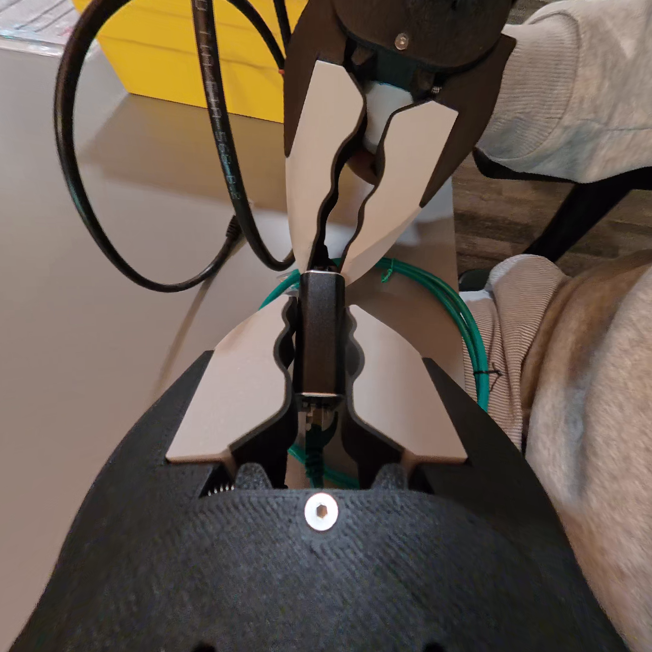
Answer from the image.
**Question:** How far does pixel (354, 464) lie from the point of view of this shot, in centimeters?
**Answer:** 16.6 centimeters

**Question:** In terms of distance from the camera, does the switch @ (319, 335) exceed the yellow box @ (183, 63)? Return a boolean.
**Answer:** false

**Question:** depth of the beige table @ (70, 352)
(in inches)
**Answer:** 7.3 inches

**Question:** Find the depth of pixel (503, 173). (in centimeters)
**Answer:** 27.3 centimeters

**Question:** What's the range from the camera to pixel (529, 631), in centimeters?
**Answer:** 3.8 centimeters

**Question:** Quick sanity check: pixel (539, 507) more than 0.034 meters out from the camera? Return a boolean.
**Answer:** true

